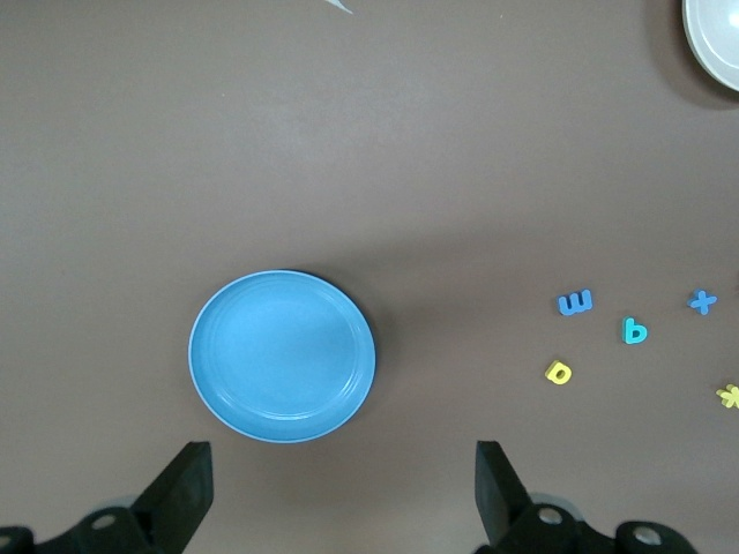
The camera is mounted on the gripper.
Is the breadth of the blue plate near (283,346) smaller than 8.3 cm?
No
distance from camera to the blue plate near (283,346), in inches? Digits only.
19.5
